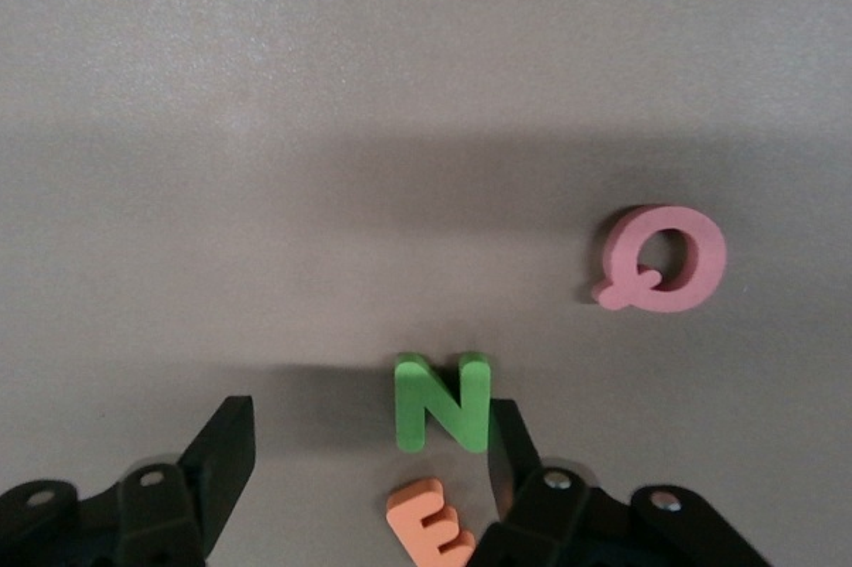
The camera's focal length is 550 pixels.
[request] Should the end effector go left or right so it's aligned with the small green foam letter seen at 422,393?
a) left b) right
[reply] b
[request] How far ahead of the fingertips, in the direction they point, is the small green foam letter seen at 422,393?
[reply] 7 mm.
